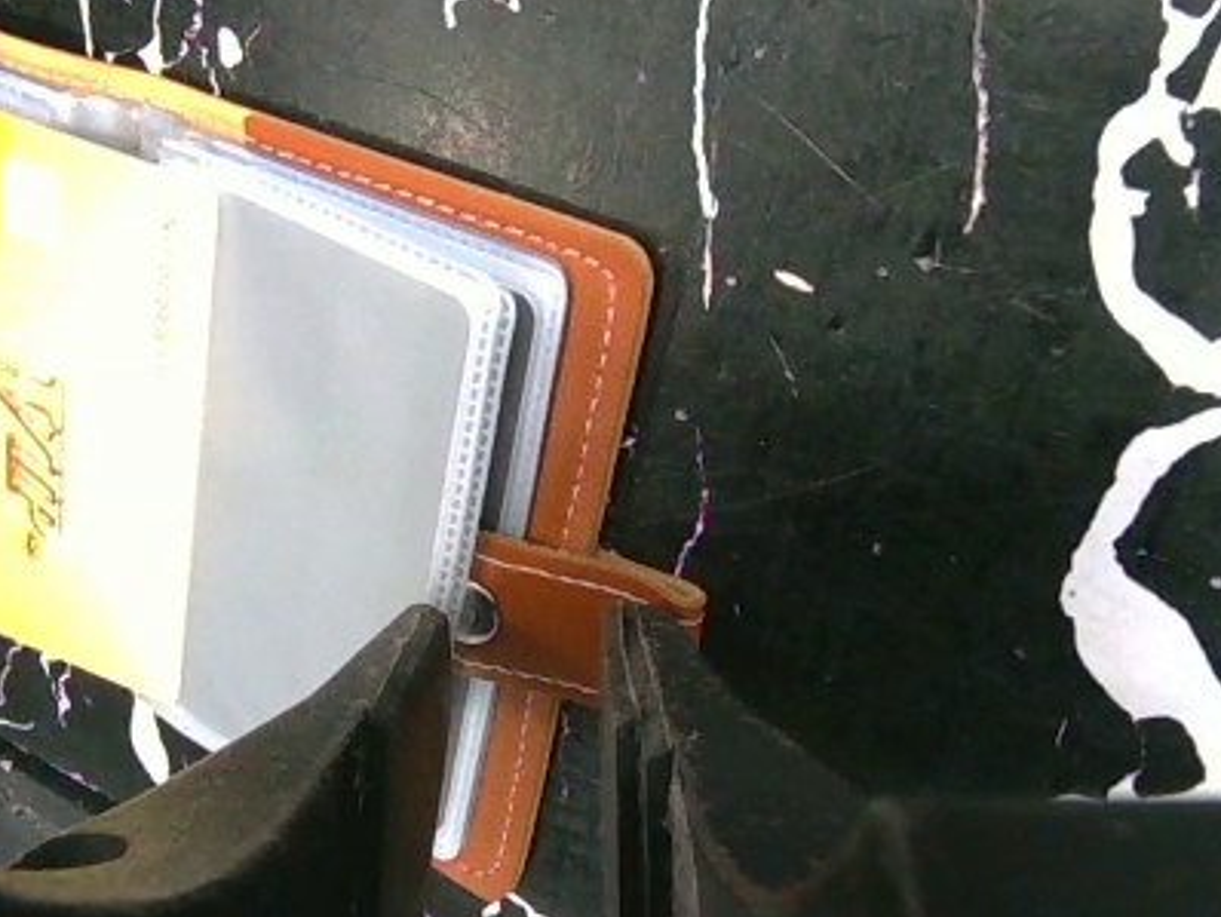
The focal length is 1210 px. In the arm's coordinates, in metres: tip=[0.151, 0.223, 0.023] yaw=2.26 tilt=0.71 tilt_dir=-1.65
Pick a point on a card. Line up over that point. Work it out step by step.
Card: at (35, 449)
Going straight down, the gripper lands at: (534, 616)
Gap right in the picture ≈ -0.080 m
Gap up in the picture ≈ 0.010 m
Picture right, in the arm's axes = (cos(yaw), sin(yaw)) = (cos(2.26), sin(2.26)) = (-0.636, 0.772)
Picture up, in the arm's axes = (-sin(yaw), cos(yaw)) = (-0.772, -0.636)
Move = gap right * picture right + gap up * picture up = -0.080 * (-0.636, 0.772) + 0.010 * (-0.772, -0.636) = (0.043, -0.068) m
Goal = tip + move = (0.151, 0.223) + (0.043, -0.068) = (0.194, 0.155) m
Length of the move = sqrt(0.043^2 + (-0.068)^2) = 0.080 m
Lined up before moving (within 0.02 m)? 0.080 >= 0.02, so no
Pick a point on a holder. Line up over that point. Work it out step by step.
Holder: at (581, 326)
Going straight down, the gripper lands at: (534, 616)
Gap right in the picture ≈ 0.003 m
Gap up in the picture ≈ 0.037 m
Picture right, in the arm's axes = (cos(yaw), sin(yaw)) = (cos(2.26), sin(2.26)) = (-0.636, 0.772)
Picture up, in the arm's axes = (-sin(yaw), cos(yaw)) = (-0.772, -0.636)
Move = gap right * picture right + gap up * picture up = 0.003 * (-0.636, 0.772) + 0.037 * (-0.772, -0.636) = (-0.030, -0.021) m
Goal = tip + move = (0.151, 0.223) + (-0.030, -0.021) = (0.121, 0.202) m
Length of the move = sqrt((-0.030)^2 + (-0.021)^2) = 0.037 m
Lined up before moving (within 0.02 m)? 0.037 >= 0.02, so no
